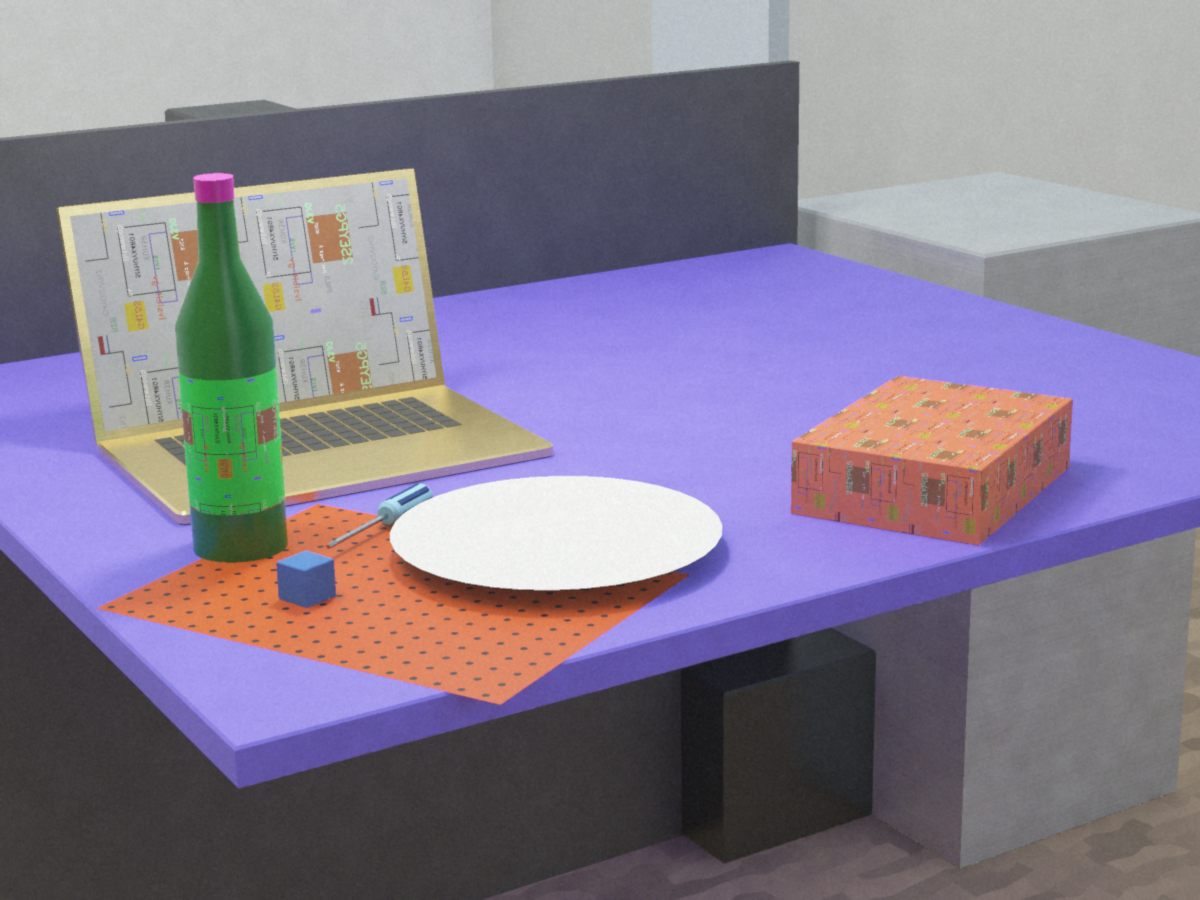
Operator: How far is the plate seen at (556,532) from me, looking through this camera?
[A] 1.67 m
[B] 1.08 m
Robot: A
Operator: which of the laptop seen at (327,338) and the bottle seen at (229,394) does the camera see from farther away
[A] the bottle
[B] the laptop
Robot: B
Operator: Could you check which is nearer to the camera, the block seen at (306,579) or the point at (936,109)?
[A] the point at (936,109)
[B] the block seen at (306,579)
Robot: B
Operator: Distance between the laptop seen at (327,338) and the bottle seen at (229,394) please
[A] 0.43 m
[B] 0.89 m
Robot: A
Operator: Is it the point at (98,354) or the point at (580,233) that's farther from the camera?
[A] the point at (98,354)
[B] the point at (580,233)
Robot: B
